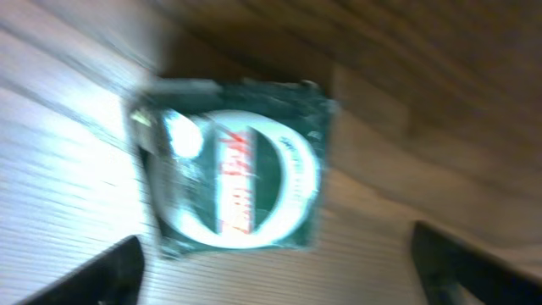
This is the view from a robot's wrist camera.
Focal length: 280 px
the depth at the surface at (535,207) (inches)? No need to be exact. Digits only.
7
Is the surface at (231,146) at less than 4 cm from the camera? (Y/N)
N
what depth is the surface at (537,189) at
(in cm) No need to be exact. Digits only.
16
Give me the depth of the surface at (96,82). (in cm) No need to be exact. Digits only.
9
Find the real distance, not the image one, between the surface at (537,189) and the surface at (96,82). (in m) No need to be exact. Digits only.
0.23
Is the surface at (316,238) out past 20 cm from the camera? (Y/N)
N
